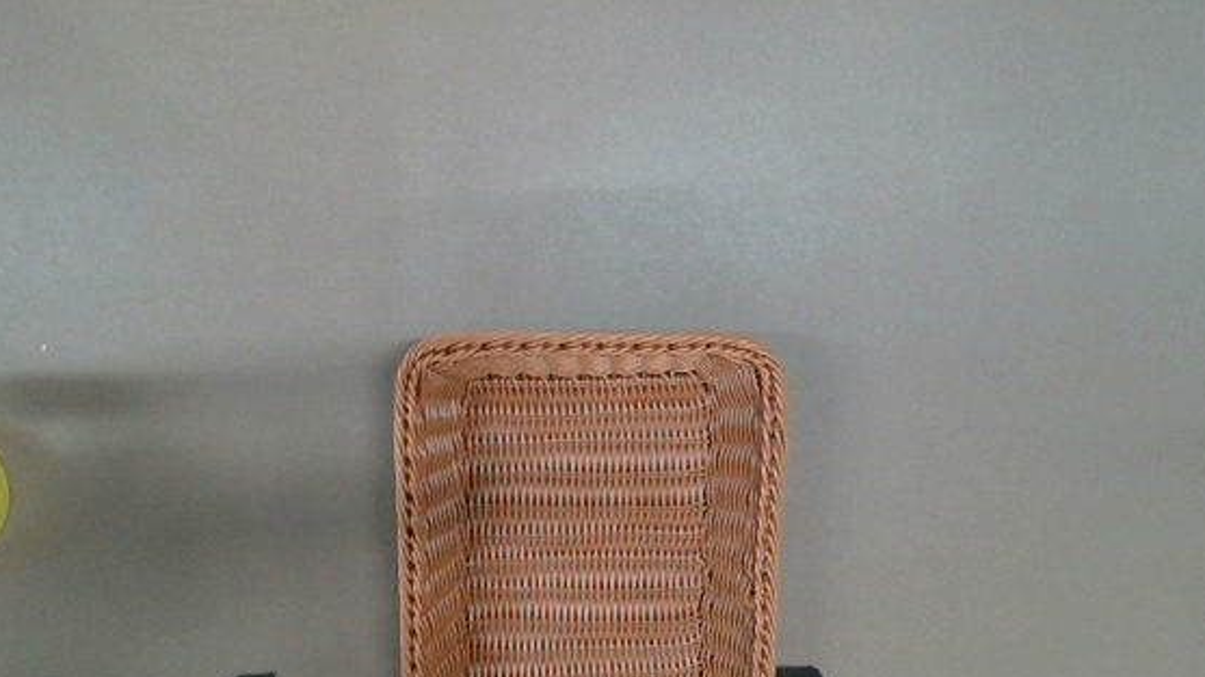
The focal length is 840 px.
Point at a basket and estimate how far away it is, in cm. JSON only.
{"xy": [591, 474], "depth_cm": 58.1}
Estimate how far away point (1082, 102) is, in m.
0.554
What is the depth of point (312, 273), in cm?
56.1
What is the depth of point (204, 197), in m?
0.552
